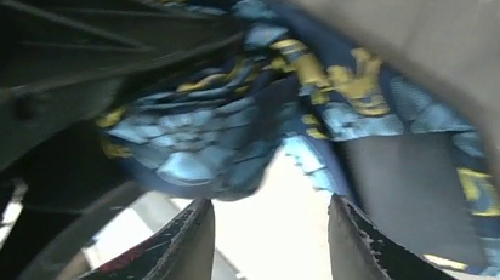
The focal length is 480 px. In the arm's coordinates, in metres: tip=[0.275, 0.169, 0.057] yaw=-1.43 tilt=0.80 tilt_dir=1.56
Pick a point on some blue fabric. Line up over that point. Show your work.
Blue fabric: at (301, 91)
Where the gripper would land: (355, 142)
Gap right in the image: about -0.020 m
Gap up in the image: about 0.016 m
Image right, in the arm's axes = (cos(yaw), sin(yaw)) = (cos(-1.43), sin(-1.43)) = (0.140, -0.990)
Image up, in the arm's axes = (-sin(yaw), cos(yaw)) = (0.990, 0.140)
Move = gap right * image right + gap up * image up = -0.020 * (0.140, -0.990) + 0.016 * (0.990, 0.140) = (0.013, 0.022) m
New position = tip + move = (0.275, 0.169) + (0.013, 0.022) = (0.288, 0.191) m
Distance to move = sqrt(0.013^2 + 0.022^2) = 0.026 m
Lined up before the move (within 0.02 m)? 0.026 >= 0.02, so no
